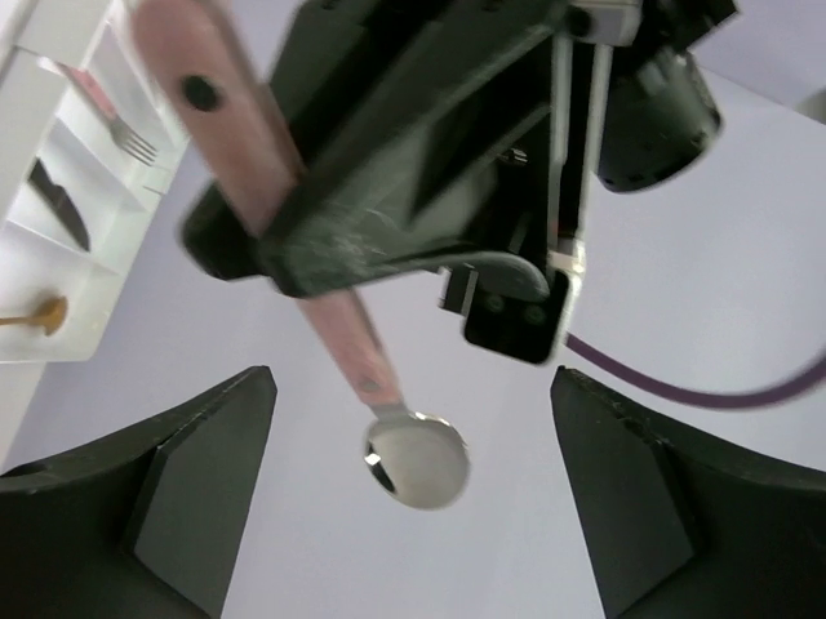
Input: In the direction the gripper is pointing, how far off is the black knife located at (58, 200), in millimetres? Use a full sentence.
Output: Along where the gripper points, the separation between its tips and the black knife located at (58, 200) is 275 millimetres.
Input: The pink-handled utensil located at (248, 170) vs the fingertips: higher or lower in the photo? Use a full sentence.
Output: The pink-handled utensil located at (248, 170) is higher in the photo.
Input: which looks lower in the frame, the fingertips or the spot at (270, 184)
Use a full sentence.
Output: In the frame, the fingertips appear lower than the spot at (270, 184).
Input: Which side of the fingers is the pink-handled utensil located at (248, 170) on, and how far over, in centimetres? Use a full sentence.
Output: The side-to-side move that centers the gripper on the pink-handled utensil located at (248, 170) is 2.6 centimetres left.
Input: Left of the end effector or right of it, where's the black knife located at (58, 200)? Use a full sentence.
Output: The black knife located at (58, 200) is positioned to the gripper's left.
